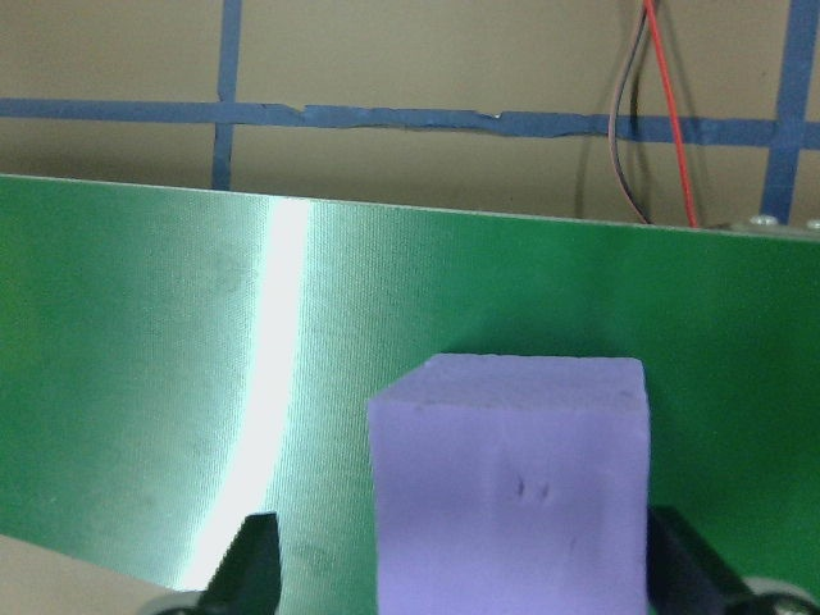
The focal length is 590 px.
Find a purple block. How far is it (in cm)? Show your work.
Location: (510, 460)
Opposite edges: (374, 484), (646, 484)
Span in the image = 646 - 374 = 272 px
True span: about 6.1 cm
Distance = focal length * true span / span in the image = 590 * 6.1 / 272 = 13.2 cm
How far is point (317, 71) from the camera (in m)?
0.266
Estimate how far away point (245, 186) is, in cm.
28.2
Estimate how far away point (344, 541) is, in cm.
20.0
